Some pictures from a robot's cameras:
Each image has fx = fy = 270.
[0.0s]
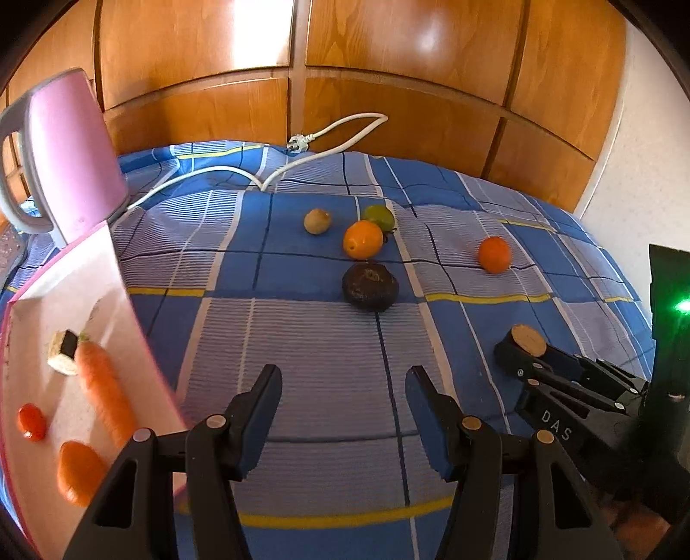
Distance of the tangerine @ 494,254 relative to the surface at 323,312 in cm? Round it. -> 18cm.
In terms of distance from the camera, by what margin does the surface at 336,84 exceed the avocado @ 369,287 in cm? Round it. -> 13cm.
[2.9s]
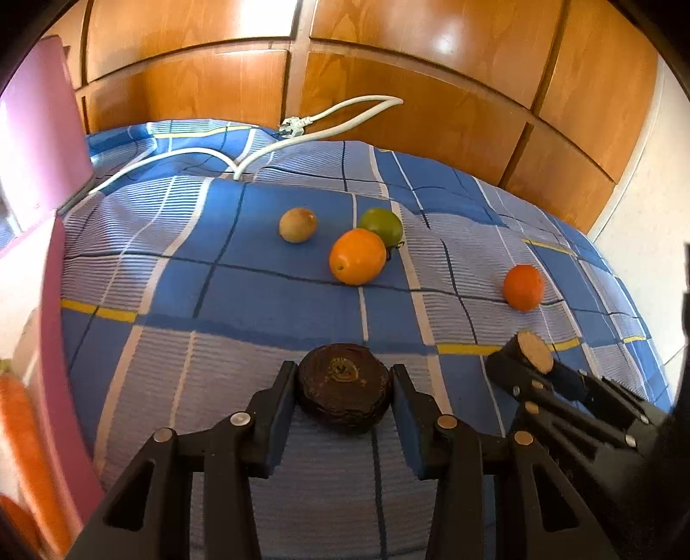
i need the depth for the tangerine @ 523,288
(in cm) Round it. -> 17cm.
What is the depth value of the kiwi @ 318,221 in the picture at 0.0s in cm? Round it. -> 25cm.
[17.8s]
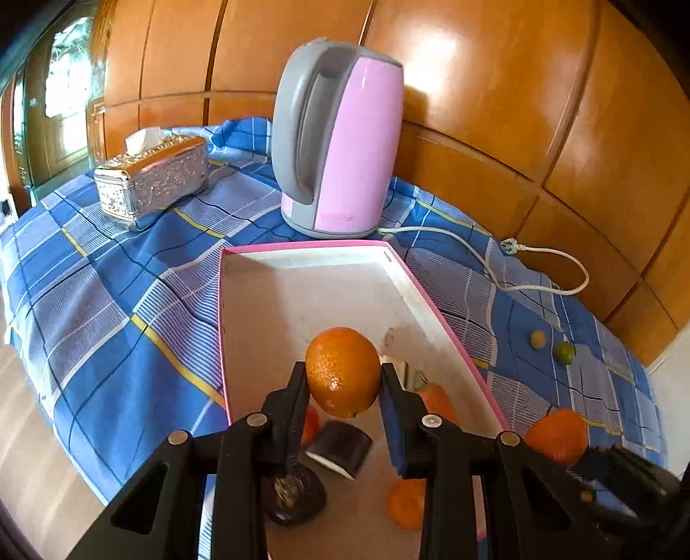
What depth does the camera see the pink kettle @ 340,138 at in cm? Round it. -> 24cm.
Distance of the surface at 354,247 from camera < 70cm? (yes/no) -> Yes.
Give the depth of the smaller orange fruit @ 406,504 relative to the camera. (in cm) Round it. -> 12cm.
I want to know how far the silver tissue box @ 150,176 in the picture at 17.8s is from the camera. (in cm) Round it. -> 26cm.
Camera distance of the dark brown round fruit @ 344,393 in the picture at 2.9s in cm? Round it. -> 10cm.
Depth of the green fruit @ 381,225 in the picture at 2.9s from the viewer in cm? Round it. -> 18cm.
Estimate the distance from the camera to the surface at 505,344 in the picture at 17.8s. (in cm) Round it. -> 28cm.
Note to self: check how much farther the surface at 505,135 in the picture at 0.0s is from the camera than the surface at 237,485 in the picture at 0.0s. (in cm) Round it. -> 27cm.
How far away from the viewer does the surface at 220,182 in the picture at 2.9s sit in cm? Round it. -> 20cm.
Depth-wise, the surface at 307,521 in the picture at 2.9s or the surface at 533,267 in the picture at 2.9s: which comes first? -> The surface at 307,521 in the picture at 2.9s.
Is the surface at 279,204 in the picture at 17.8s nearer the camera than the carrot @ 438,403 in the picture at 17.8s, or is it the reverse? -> The carrot @ 438,403 in the picture at 17.8s.
